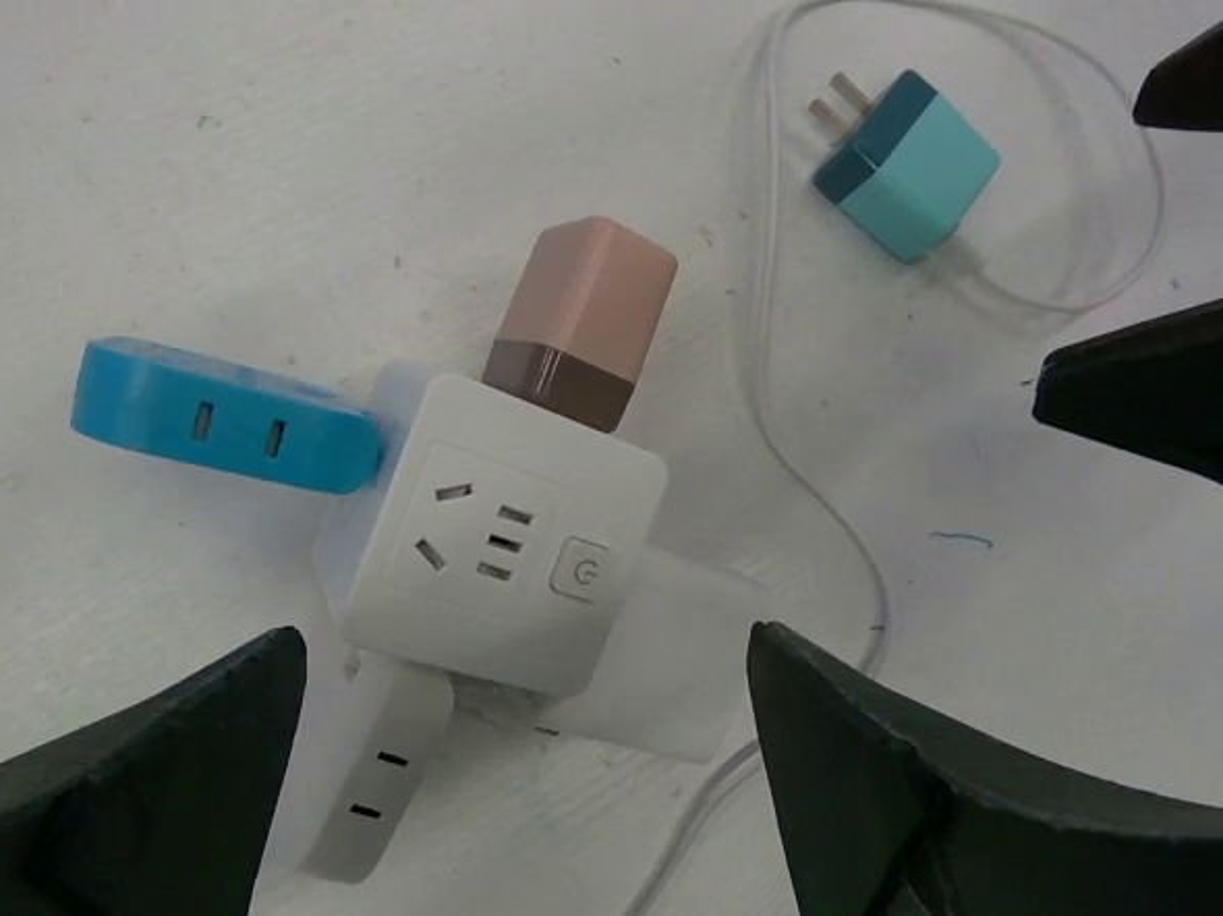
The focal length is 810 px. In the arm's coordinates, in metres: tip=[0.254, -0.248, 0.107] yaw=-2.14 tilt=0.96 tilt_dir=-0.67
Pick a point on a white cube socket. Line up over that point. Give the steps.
White cube socket: at (484, 560)
Spot straight below the gripper: (515, 631)
Error right in the image ≈ -0.007 m
Error up in the image ≈ 0.015 m
Image right, in the arm's axes = (cos(yaw), sin(yaw)) = (cos(-2.14), sin(-2.14)) = (-0.539, -0.842)
Image up, in the arm's axes = (-sin(yaw), cos(yaw)) = (0.842, -0.539)
Move = error right × image right + error up × image up = -0.007 × (-0.539, -0.842) + 0.015 × (0.842, -0.539) = (0.016, -0.002) m
Target = tip + move = (0.254, -0.248) + (0.016, -0.002) = (0.270, -0.250) m
Length of the move = √(0.016² + (-0.002)²) = 0.016 m
Lined up to begin with (within 0.02 m)? 0.016 < 0.02, so yes
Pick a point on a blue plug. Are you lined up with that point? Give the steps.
Blue plug: at (152, 398)
Spot straight below the gripper: (515, 631)
Error right in the image ≈ -0.067 m
Error up in the image ≈ 0.041 m
Image right, in the arm's axes = (cos(yaw), sin(yaw)) = (cos(-2.14), sin(-2.14)) = (-0.539, -0.842)
Image up, in the arm's axes = (-sin(yaw), cos(yaw)) = (0.842, -0.539)
Move = error right × image right + error up × image up = -0.067 × (-0.539, -0.842) + 0.041 × (0.842, -0.539) = (0.071, 0.034) m
Target = tip + move = (0.254, -0.248) + (0.071, 0.034) = (0.325, -0.214) m
Length of the move = √(0.071² + 0.034²) = 0.079 m
Lined up (within 0.02 m)? 0.079 ≥ 0.02, so no
